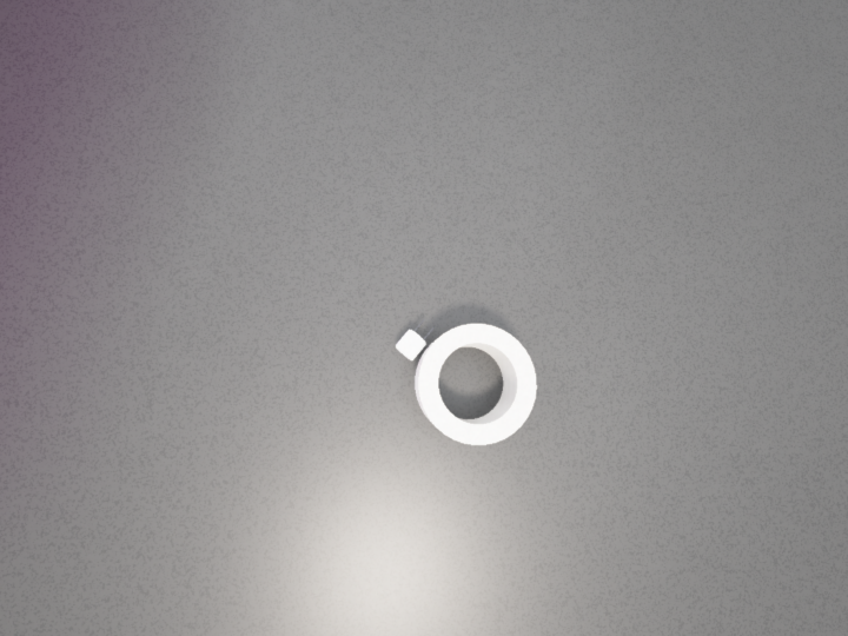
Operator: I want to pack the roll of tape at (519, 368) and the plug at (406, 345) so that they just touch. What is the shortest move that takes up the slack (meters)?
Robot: 0.004
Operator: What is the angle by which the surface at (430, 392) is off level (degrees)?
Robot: 0
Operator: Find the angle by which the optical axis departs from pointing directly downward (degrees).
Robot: 10
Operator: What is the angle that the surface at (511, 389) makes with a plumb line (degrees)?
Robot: 1
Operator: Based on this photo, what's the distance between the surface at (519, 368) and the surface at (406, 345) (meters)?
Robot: 0.111
